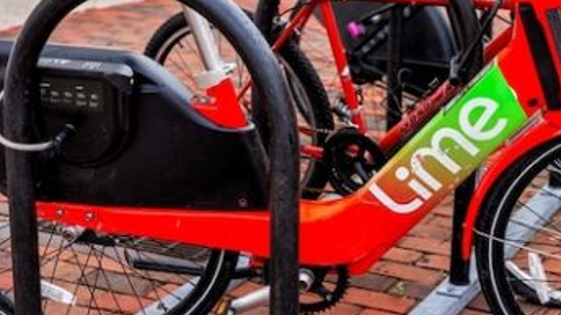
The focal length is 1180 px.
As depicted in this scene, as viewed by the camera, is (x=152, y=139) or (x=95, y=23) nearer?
(x=152, y=139)

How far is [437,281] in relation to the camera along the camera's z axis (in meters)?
3.84

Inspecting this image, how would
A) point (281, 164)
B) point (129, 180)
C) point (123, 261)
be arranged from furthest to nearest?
point (123, 261) > point (129, 180) > point (281, 164)

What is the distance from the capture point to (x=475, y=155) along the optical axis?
2982mm

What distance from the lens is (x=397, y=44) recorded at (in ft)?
13.0

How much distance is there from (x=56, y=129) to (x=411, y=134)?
1.01 m

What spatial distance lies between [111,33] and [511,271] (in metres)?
4.90

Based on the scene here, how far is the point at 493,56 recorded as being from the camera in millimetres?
3276

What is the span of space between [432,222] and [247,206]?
1643 millimetres

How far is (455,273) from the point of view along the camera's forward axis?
11.8 ft

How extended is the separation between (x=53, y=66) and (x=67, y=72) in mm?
40

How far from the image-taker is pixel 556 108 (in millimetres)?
2895

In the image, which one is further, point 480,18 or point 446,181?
point 480,18

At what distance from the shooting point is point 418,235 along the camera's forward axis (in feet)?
14.0

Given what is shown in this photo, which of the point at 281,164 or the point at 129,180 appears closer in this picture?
the point at 281,164

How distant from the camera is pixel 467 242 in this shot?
3.12m

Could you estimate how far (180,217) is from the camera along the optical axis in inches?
117

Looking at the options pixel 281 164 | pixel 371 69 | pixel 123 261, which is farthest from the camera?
pixel 371 69

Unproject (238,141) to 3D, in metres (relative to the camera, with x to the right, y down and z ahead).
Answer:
(-0.10, -0.04, 2.83)

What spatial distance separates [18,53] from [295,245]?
80cm

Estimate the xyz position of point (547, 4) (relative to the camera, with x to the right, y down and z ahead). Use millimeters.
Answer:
(652, -374, 2832)

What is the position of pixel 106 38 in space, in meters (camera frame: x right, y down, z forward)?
(-1.09, -0.75, 7.58)

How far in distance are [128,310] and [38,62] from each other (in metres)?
1.06
